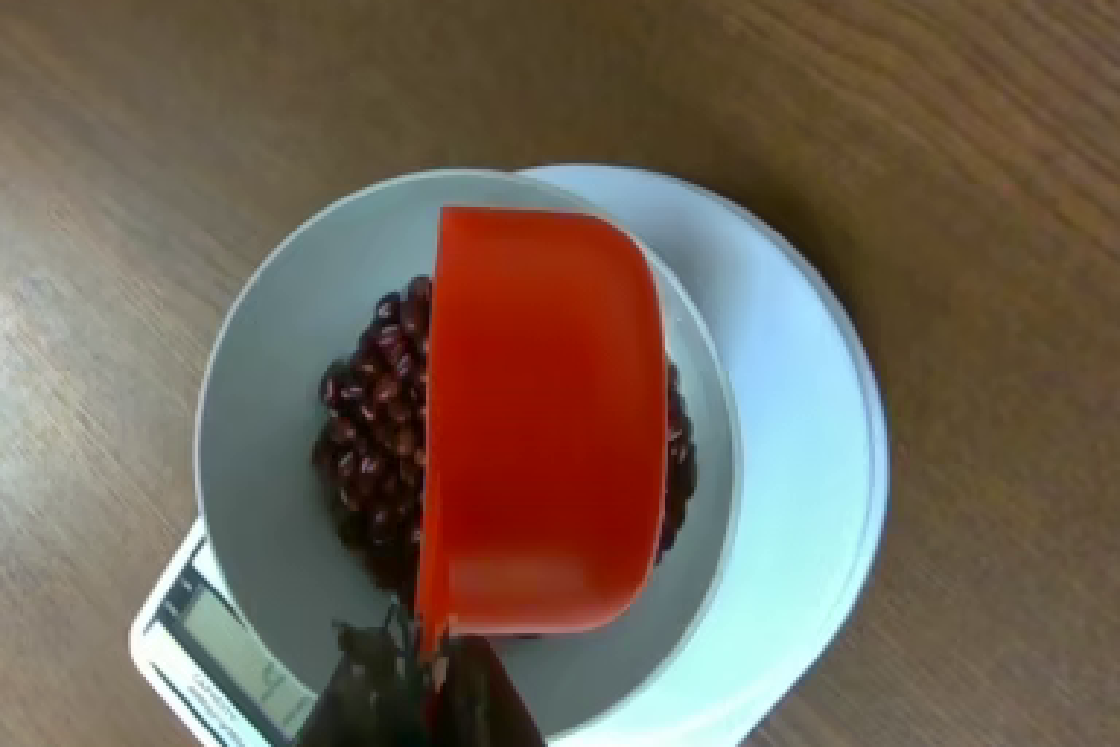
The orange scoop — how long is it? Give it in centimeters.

5.4 cm.

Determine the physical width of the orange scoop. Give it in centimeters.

2.9 cm.

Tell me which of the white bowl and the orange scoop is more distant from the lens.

The white bowl.

